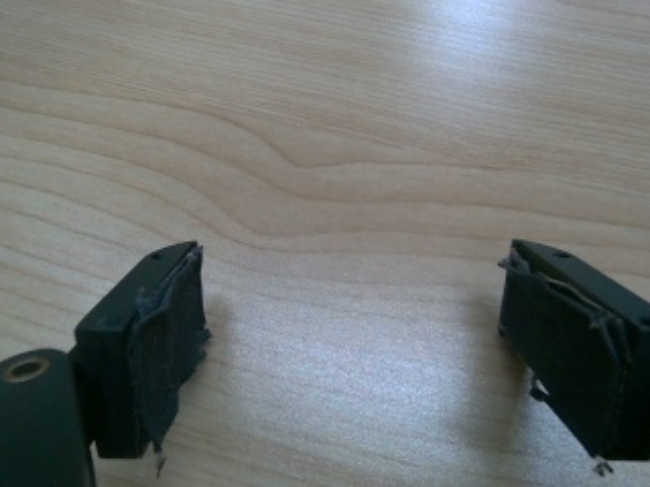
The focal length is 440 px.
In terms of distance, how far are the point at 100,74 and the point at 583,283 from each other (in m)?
0.188

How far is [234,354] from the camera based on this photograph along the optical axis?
0.134 m

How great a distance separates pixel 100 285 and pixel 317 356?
74mm

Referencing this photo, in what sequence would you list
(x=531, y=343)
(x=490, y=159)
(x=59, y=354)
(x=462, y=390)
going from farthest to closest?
(x=490, y=159), (x=462, y=390), (x=531, y=343), (x=59, y=354)

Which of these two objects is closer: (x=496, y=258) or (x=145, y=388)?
(x=145, y=388)

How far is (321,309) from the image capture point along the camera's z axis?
140 millimetres

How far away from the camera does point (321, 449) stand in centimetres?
12.4

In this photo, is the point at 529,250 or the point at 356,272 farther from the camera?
the point at 356,272

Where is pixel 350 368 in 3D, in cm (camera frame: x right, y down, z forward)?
(0.8, 3.8, 13.3)

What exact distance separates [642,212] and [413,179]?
0.266 feet

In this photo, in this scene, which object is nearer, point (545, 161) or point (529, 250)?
point (529, 250)

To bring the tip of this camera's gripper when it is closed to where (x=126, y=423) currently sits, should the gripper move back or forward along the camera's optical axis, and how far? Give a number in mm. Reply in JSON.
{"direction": "back", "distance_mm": 41}

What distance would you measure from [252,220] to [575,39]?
0.161 meters

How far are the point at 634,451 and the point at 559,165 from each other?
4.58 inches

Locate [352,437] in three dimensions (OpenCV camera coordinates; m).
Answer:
(0.008, 0.055, 0.125)

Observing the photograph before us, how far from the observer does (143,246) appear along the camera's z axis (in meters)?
0.148

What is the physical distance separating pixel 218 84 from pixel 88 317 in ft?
0.437

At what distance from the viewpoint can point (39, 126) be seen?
16.7 cm

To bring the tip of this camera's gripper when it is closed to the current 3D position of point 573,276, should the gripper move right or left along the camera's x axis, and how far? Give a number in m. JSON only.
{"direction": "right", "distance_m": 0.041}

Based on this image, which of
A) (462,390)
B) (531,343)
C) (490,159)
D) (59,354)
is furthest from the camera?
(490,159)

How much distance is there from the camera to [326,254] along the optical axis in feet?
0.486

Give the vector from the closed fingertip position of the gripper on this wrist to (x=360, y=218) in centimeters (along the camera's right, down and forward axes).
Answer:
(0.6, -1.5, 4.1)

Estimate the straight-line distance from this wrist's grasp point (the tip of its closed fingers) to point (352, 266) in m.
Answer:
0.034

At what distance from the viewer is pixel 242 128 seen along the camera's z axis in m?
0.169

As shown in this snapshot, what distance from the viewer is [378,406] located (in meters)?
0.129

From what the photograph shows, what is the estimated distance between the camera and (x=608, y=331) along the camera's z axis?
0.072m

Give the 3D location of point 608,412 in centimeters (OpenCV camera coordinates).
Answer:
(4.6, 2.8, 7.3)
